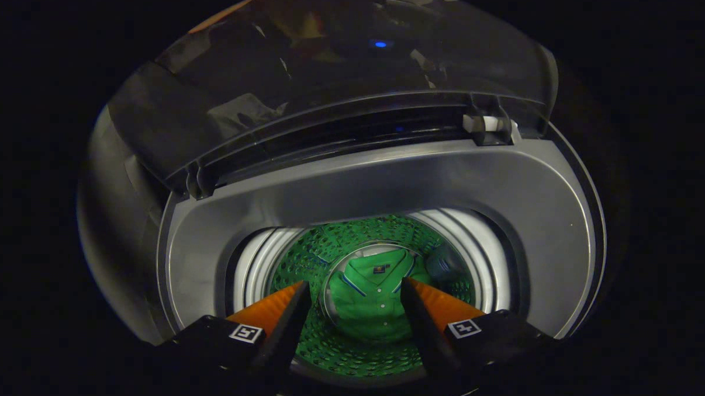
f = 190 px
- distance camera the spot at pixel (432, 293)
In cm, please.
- 11 cm or so.
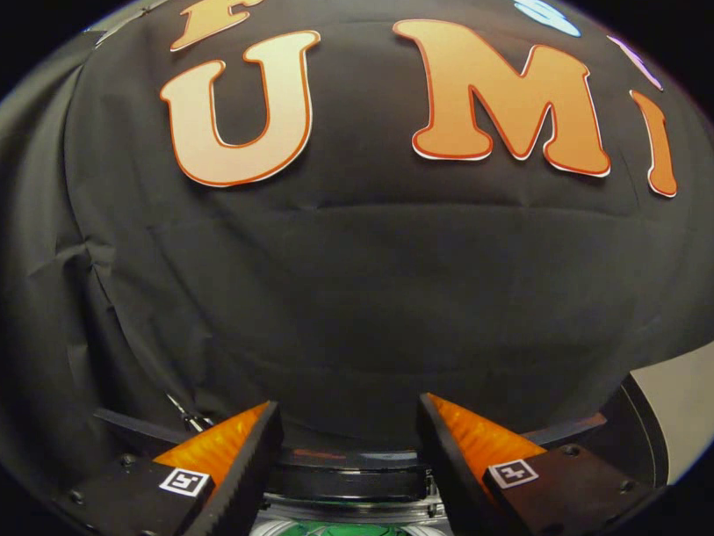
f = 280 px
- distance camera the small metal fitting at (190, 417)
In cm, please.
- 58 cm or so.
